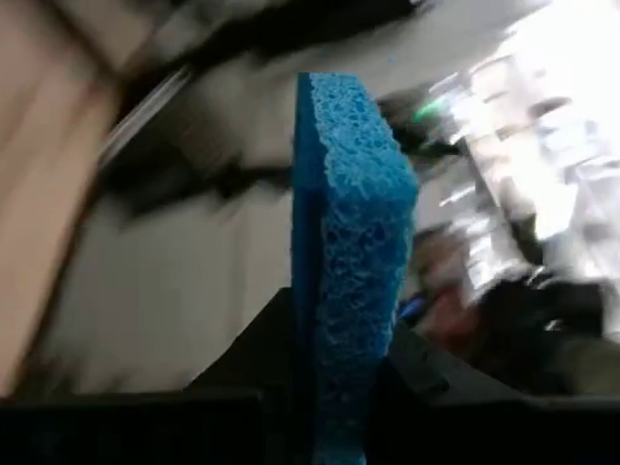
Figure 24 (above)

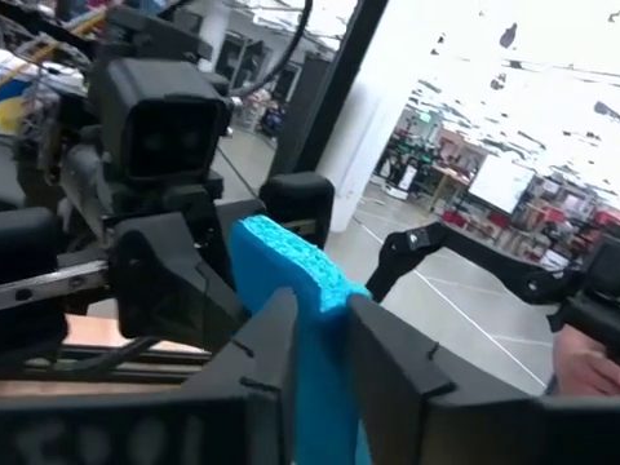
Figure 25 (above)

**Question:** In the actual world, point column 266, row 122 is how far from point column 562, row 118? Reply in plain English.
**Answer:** I get 3.33 meters.

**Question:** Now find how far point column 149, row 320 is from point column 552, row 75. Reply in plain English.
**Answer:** I'd say 5.37 meters.

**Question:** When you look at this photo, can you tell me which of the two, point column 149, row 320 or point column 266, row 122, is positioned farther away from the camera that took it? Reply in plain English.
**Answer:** Point column 266, row 122 is farther.

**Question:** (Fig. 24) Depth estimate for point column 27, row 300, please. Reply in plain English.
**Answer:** Estimated at 0.39 meters.

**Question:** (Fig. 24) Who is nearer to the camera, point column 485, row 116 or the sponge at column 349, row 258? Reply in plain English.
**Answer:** The sponge at column 349, row 258, by the look of it.

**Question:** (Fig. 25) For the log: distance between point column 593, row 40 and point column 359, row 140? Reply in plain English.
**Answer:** About 2.48 meters.

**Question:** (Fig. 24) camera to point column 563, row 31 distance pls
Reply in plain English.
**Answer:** 3.20 meters or so.

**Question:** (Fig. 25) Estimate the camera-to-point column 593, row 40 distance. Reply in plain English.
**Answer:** It's roughly 4.27 meters from the lens.

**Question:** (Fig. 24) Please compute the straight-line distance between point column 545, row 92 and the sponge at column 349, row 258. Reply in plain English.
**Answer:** Approximately 3.75 meters.

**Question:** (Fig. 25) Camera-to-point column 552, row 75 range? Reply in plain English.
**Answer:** 4.54 meters from the camera.

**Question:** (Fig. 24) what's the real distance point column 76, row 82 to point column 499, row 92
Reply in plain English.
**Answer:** Looks like 3.38 meters.

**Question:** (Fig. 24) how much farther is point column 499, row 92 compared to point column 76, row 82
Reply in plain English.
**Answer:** Point column 499, row 92 is farther by 2.75 meters.

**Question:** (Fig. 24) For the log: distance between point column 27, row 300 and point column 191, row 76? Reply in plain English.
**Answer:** It comes to 0.38 meters.

